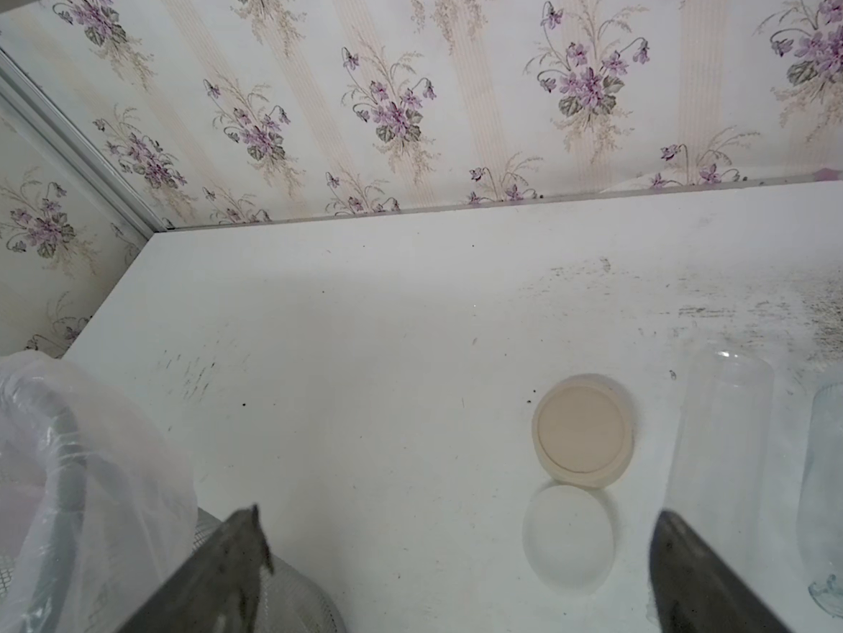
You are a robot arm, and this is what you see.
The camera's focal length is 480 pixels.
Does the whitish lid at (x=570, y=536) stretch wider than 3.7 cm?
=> Yes.
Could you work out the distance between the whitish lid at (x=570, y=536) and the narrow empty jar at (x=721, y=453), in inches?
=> Approximately 5.1 in.
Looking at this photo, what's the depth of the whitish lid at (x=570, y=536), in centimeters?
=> Approximately 36.3 cm.
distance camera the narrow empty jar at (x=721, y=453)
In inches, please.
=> Approximately 14.5 in.
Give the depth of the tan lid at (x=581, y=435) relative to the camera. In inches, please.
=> Approximately 15.7 in.
